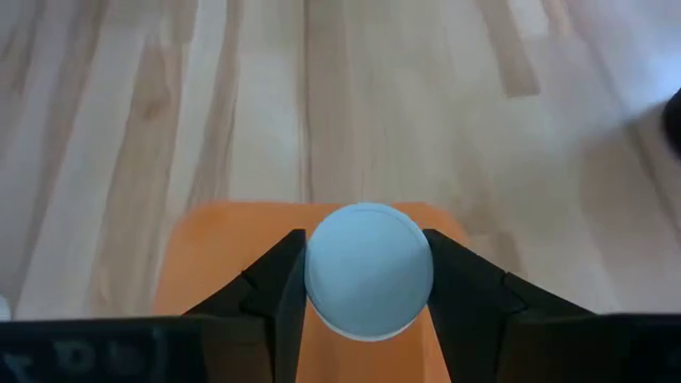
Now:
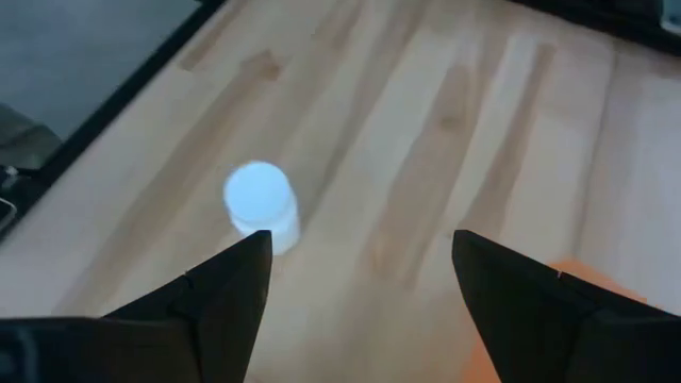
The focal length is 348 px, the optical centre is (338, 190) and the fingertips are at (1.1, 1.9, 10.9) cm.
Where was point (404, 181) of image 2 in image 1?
[120, 192]
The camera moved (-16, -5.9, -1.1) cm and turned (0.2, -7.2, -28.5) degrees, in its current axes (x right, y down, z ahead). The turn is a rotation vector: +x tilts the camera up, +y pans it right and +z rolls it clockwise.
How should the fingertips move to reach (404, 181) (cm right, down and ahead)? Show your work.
Same point in image 1: (120, 192)
Lens distortion: small
With the camera's turn undone = (120, 192) rotated by (-0.2, 7.2, 28.5) degrees = (198, 106)
Parallax in x = 198 - 404 = -206 px
Pixels from centre = 198 - 338 = -140 px
Depth = (focal length * move right - pixels from centre * move ahead) / parallax = (348 * (-16) - (-140) * (-1.1)) / (-206) = (-5568 - 154) / (-206) = -5722 / (-206) = 27.8 cm
Right of the camera = (x - centre x) * depth / focal length = (404 - 338) * 27.8 / 348 = 5.3 cm
Down from the camera = (y - centre y) * depth / focal length = (181 - 190) * 27.8 / 348 = -0.7 cm
From the fingertips = (right, down, depth) - fingertips = (5.3, -0.7, 27.8) - (1.1, 1.9, 10.9) = (4.2, -2.6, 16.9) cm
If I closed now, would that point be between the fingertips? no
